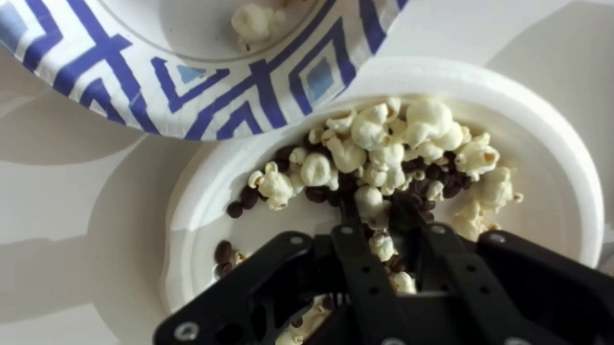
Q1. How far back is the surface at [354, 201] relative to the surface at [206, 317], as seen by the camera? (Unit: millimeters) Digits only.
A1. 70

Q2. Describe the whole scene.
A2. A black gripper reaches into a white bowl holding popcorn and small dark brown pieces that look like chocolate chips. A dish with a blue and white geometric pattern sits at the top left with a little popcorn in it. Both are on a pale surface with soft shadows.

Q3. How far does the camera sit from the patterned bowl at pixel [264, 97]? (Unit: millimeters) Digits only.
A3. 126

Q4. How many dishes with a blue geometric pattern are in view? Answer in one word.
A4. One

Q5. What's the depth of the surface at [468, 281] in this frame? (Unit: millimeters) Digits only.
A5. 92

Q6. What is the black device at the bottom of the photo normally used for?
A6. It is a gripper, used for grasping and moving objects.

